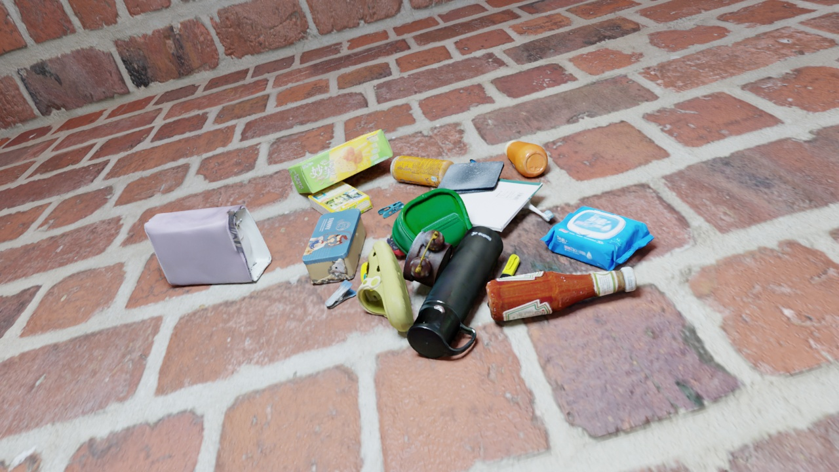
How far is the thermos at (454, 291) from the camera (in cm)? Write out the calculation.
Edge pixels: (492, 230), (429, 358)
True size across the view ≈ 21.6 cm
Apparent size = √((492 − 429)² + (358 − 230)²) = 143 px
Focal length ≈ 600 px
Depth = focal length × true size ÷ apparent size = 600 × 21.6 ÷ 143 = 90.6 cm
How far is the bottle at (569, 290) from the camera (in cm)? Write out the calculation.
Edge pixels: (487, 302), (635, 277)
True size across the view ≈ 21.2 cm
Apparent size = √((635 − 487)² + (302 − 277)²) = 150 px
Depth = focal length × true size ÷ apparent size = 600 × 21.2 ÷ 150 = 84.8 cm
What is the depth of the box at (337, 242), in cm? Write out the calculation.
Edge pixels: (335, 212), (335, 282)
True size across the view ≈ 13.1 cm
Apparent size = 282 − 212 = 70 px
Depth = focal length × true size ÷ apparent size = 600 × 13.1 ÷ 70 = 112.3 cm
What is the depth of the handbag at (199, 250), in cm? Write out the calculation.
Edge pixels: (154, 253), (264, 241)
True size across the view ≈ 21.3 cm
Apparent size = √((264 − 154)² + (253 − 241)²) = 111 px
Depth = focal length × true size ÷ apparent size = 600 × 21.3 ÷ 111 = 115.1 cm
